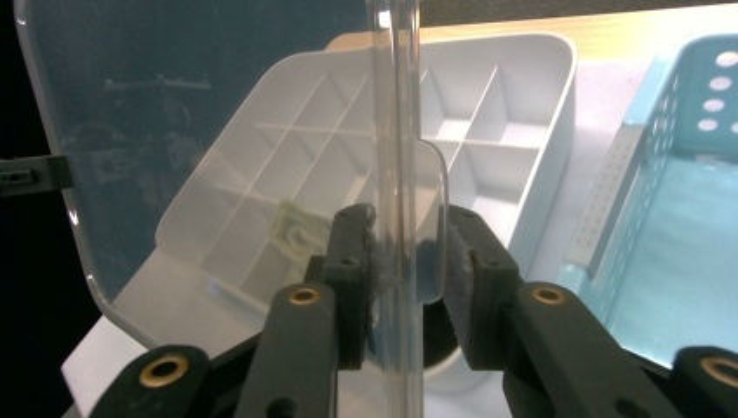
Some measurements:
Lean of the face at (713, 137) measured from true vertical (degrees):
8
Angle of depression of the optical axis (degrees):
47
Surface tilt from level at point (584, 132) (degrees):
0
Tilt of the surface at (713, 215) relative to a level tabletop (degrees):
1
